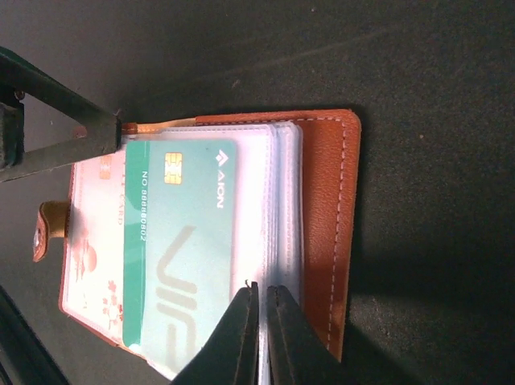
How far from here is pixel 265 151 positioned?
0.314ft

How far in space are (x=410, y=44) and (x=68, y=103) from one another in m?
0.135

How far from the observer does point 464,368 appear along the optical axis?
0.075 m

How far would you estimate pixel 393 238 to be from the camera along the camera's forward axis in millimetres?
84

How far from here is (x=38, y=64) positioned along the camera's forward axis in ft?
0.698

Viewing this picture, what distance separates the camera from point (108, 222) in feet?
0.467

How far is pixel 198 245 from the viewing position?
10.8cm

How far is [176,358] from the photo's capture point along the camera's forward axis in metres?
0.115

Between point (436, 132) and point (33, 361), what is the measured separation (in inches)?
10.59

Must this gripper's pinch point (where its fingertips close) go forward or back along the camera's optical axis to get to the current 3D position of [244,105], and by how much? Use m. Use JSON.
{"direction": "forward", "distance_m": 0.018}

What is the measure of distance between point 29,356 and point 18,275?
0.058 meters

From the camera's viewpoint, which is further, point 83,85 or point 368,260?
point 83,85

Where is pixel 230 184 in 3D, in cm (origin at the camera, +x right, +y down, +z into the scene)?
(-0.7, -0.3, 10.1)

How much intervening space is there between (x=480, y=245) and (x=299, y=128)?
0.055 meters

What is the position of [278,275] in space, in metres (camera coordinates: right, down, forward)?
(0.007, 0.025, 0.095)

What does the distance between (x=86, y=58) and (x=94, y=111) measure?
6.3cm

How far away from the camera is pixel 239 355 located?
6.1 centimetres

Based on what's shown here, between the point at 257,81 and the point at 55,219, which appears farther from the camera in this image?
the point at 55,219

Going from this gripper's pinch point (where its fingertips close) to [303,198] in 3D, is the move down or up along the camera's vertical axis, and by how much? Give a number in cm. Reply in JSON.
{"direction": "up", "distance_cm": 3.2}

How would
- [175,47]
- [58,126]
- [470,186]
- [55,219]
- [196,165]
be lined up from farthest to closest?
[58,126] > [55,219] > [175,47] > [196,165] > [470,186]

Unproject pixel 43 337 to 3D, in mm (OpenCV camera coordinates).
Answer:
(-138, 94, 203)

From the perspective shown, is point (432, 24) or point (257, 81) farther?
point (257, 81)

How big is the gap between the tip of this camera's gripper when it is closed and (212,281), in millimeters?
20

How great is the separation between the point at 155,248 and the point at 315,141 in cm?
7.2

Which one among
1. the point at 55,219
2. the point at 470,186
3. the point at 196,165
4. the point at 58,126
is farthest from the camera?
the point at 58,126

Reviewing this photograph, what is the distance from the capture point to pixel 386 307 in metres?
0.085

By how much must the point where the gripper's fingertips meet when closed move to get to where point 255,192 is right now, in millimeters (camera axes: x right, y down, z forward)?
(-2, -33, 2)
